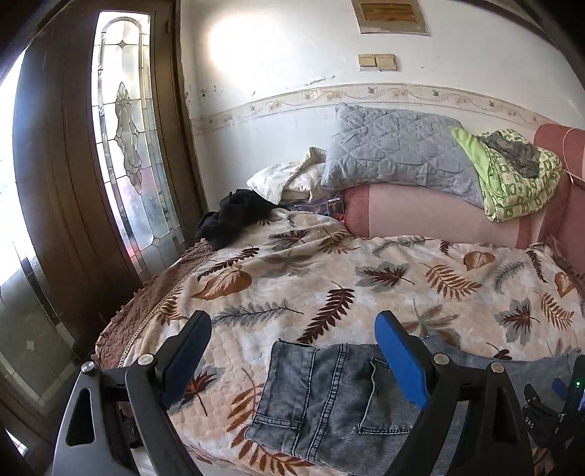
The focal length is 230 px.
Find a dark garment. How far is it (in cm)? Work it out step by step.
Position in the image: (242, 209)
Endpoints: (199, 239), (261, 196)
Size in pixels = sqrt((261 - 199)^2 + (239 - 196)^2) = 75 px
True size: about 28.5 cm
Distance = focal length * true size / size in pixels = 230 * 28.5 / 75 = 87.4 cm
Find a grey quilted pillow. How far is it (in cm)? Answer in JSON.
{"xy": [393, 146], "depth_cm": 64.1}
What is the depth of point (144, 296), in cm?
51.0
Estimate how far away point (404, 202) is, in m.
0.677
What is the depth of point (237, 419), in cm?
25.5
